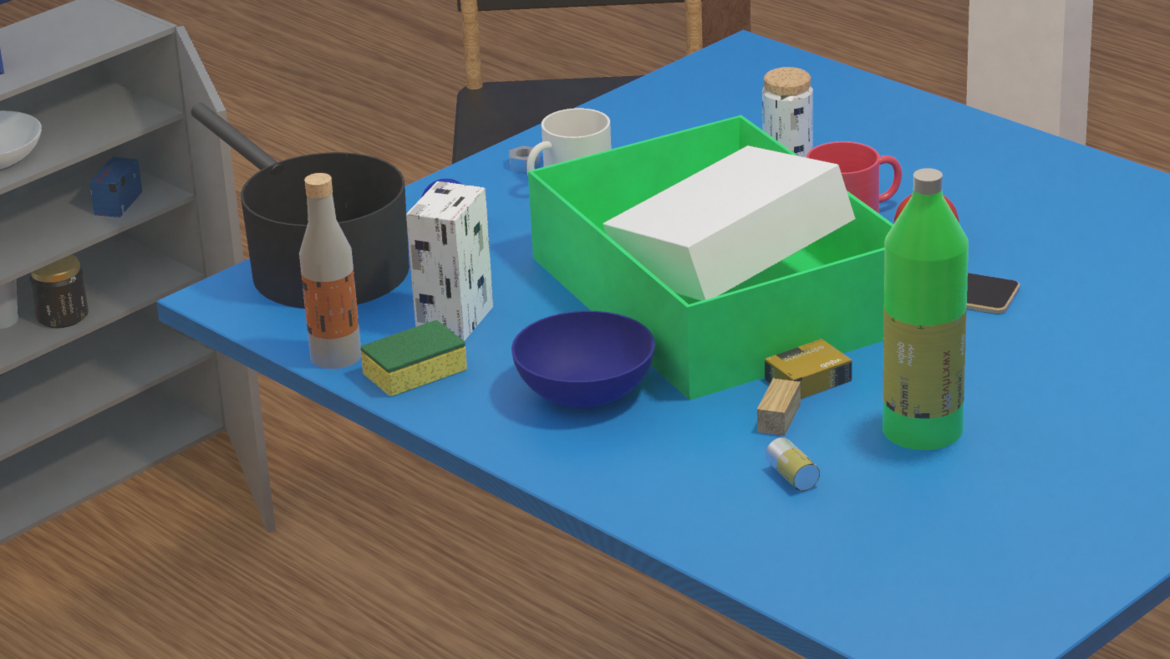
> What distance separates the nut seen at (521, 159) from the camera? In feet, please.
About 11.8 feet
> Guess how far the box seen at (733, 220) is from the lens. In feet, please.
About 10.2 feet
> At what distance from the camera does the battery seen at (792, 464) appear? In feet, please.
About 9.5 feet
> pixel (647, 132) further from lens than pixel (920, 257)
True or false?
True
> I need to know: is pixel (316, 272) over 16 feet from the camera? True or false?
False
> Range to pixel (646, 258)? In feet, please.
About 10.5 feet
> Could you estimate how far pixel (855, 177) is from the camera? In feet, please.
About 11.0 feet
